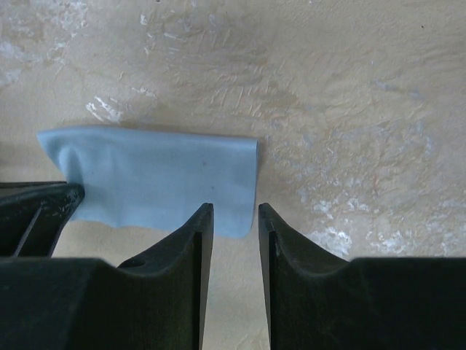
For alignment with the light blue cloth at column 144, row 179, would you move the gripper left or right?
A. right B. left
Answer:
B
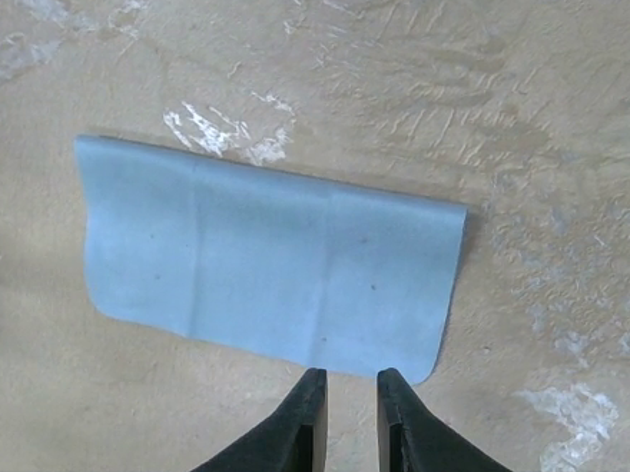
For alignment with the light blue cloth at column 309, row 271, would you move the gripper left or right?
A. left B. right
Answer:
A
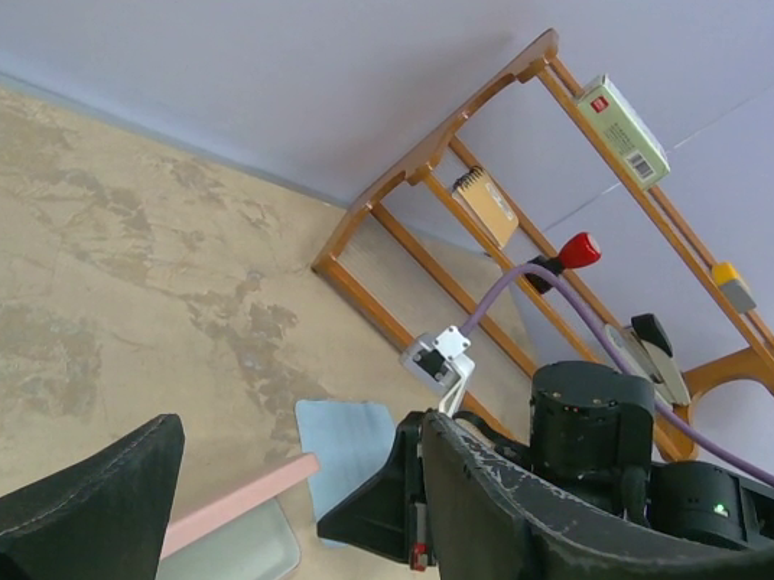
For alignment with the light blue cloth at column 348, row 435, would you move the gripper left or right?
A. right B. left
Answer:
A
